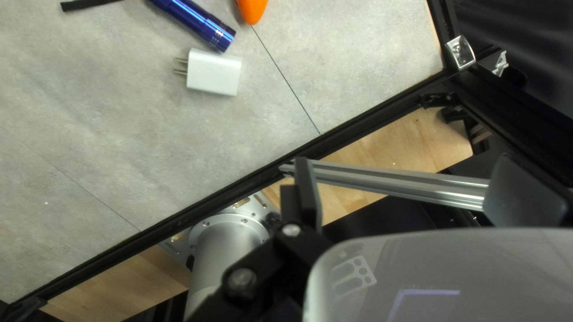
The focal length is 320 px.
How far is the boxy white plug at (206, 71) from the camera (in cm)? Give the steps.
Real size ≈ 3.8 cm
Edge pixels: (203, 90), (210, 52)
Size in pixels = √((210 - 203)² + (90 - 52)²) = 39 px
Depth = focal length × real size / size in pixels = 320 × 3.8 / 39 = 31.2 cm
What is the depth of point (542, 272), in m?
0.071
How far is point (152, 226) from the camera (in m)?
0.471
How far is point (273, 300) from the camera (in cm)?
10.4
